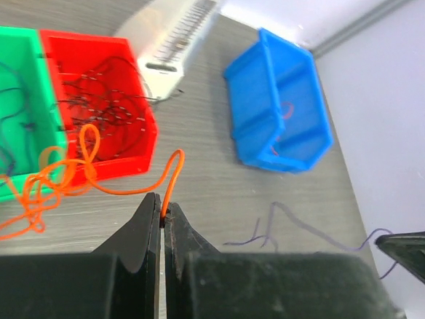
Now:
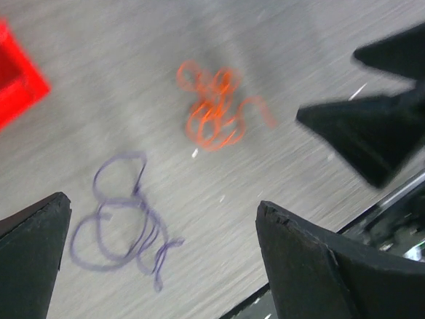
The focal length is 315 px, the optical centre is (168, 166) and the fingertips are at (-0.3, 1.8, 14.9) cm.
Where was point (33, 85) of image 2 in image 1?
[142, 165]
